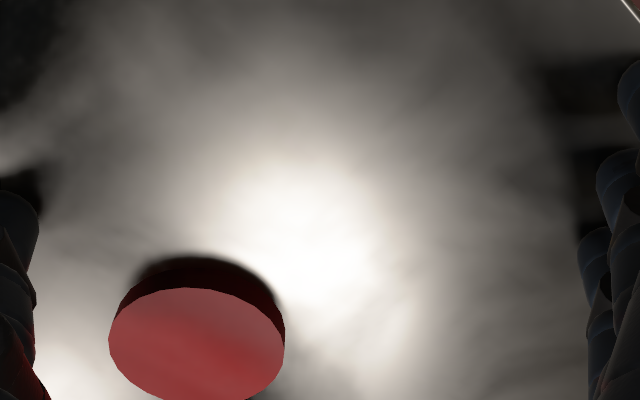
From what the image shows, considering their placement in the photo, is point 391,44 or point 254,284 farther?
point 254,284

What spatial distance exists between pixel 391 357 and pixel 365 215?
0.184 ft

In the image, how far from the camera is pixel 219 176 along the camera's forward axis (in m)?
0.134

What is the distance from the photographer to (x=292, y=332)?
0.542ft

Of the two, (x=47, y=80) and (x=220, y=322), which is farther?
(x=220, y=322)

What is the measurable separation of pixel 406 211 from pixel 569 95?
0.153ft

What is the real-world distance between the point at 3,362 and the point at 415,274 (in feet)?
0.336

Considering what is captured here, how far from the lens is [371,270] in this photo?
0.500 ft

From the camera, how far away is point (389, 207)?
14.1 centimetres

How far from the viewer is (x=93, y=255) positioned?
5.80 inches

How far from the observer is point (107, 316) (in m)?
0.160

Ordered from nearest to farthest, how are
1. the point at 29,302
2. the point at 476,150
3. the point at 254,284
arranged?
1. the point at 29,302
2. the point at 476,150
3. the point at 254,284

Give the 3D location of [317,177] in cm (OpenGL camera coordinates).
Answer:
(-0.1, 0.6, -13.5)

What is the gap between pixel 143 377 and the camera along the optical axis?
16.3 cm

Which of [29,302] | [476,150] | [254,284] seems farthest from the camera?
[254,284]

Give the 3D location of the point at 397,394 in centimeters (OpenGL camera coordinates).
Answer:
(2.6, -6.5, -18.3)

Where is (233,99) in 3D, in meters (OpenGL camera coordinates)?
(-0.019, 0.023, -0.123)

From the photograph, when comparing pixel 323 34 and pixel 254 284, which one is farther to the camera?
pixel 254 284

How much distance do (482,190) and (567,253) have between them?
34 millimetres

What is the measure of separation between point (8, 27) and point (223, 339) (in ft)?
0.307

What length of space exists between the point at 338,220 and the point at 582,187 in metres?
0.062

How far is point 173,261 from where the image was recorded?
0.149 meters

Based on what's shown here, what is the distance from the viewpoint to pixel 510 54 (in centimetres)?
11.9
